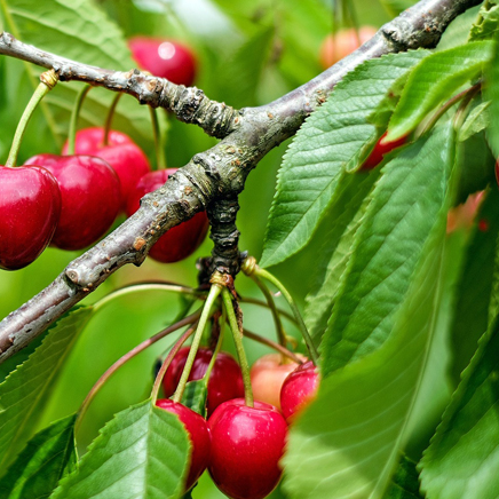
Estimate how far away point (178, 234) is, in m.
0.68
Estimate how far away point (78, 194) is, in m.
0.68
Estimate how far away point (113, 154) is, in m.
0.71
